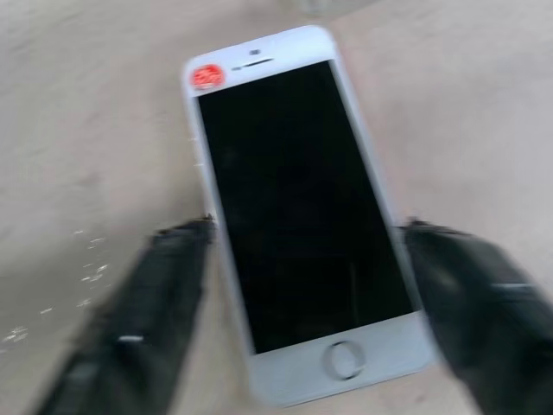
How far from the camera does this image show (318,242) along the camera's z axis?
10.1 centimetres

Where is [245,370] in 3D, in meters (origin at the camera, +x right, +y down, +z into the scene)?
(-0.008, 0.048, 0.100)

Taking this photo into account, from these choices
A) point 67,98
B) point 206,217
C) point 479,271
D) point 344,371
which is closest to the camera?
point 479,271

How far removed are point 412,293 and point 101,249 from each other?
0.332 ft

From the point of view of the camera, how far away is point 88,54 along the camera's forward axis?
0.451ft

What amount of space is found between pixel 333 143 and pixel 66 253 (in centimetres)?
9.9

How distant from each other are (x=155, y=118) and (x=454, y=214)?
0.11 meters

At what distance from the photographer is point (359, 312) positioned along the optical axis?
0.309 ft

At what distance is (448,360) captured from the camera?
0.08 meters

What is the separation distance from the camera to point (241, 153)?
4.46 inches

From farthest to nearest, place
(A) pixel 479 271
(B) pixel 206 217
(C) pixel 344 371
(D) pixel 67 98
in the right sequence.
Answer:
(D) pixel 67 98 > (B) pixel 206 217 > (C) pixel 344 371 > (A) pixel 479 271

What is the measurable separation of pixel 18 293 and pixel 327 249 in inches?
4.22

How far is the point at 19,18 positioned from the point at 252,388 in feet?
0.57

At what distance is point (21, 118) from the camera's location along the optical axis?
0.13 meters

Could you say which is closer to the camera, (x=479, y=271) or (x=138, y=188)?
(x=479, y=271)

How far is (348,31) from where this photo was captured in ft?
0.42

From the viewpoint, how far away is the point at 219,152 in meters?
0.11

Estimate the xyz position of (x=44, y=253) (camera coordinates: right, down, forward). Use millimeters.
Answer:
(-81, 17, 120)

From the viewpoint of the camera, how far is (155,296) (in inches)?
2.49

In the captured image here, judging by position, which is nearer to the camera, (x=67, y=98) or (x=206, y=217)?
(x=206, y=217)

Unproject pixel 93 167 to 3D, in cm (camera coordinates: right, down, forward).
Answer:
(-6.6, -1.5, 12.6)

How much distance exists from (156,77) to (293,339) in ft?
0.35

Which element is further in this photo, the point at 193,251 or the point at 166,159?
the point at 166,159
